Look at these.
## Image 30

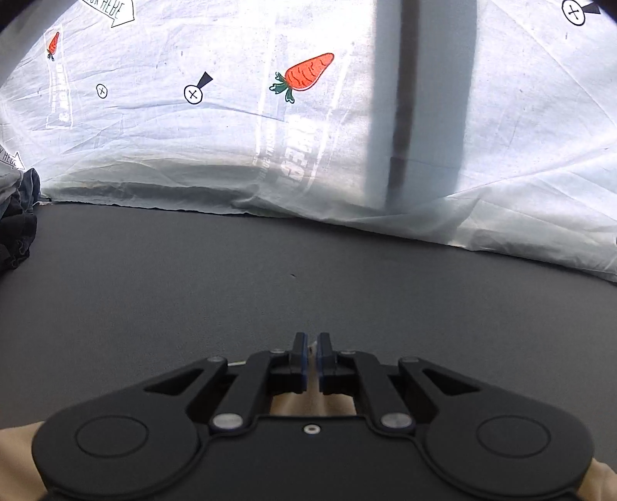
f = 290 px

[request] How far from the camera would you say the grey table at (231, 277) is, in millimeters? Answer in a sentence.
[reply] The camera depth at the grey table at (231, 277) is 257 mm.
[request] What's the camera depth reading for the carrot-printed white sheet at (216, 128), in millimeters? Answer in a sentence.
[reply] The z-distance from the camera to the carrot-printed white sheet at (216, 128) is 297 mm.
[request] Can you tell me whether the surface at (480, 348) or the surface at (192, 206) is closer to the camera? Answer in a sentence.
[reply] Of the surface at (480, 348) and the surface at (192, 206), the lower depth value goes to the surface at (480, 348).
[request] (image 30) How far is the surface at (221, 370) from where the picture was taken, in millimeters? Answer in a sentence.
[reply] The surface at (221, 370) lies at roughly 81 mm from the camera.
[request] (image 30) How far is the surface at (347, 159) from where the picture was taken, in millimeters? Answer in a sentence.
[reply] The camera is separated from the surface at (347, 159) by 269 mm.
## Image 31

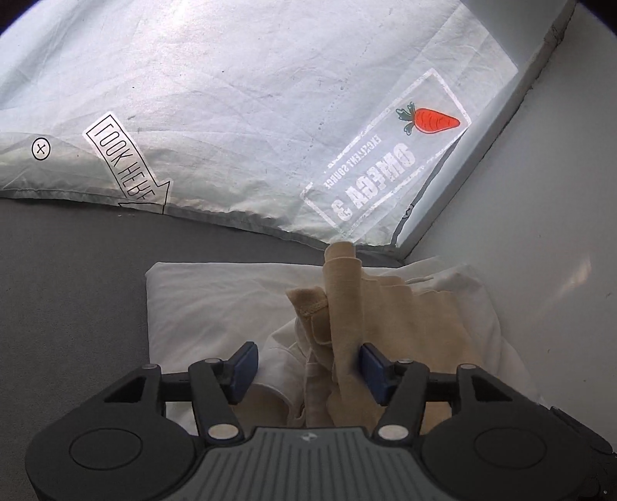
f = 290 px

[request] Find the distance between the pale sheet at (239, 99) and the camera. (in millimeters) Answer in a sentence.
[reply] The z-distance from the camera to the pale sheet at (239, 99) is 231 mm.
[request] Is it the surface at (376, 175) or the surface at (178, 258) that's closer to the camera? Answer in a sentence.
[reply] Between the surface at (376, 175) and the surface at (178, 258), the lens is nearest to the surface at (178, 258).
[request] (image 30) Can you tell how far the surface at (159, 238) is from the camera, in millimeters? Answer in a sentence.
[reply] The surface at (159, 238) is at a depth of 302 mm.
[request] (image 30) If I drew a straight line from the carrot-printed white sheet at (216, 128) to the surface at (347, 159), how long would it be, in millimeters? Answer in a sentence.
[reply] The estimated distance from the surface at (347, 159) to the carrot-printed white sheet at (216, 128) is 162 mm.
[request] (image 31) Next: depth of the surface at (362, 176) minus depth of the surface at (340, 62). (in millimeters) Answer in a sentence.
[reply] The distance from the camera to the surface at (362, 176) exceeds that to the surface at (340, 62) by 101 mm.
